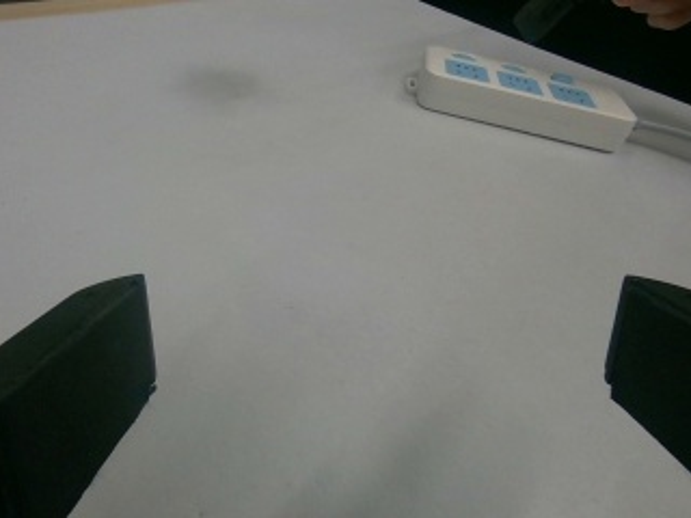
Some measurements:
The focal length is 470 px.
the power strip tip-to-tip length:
168 millimeters
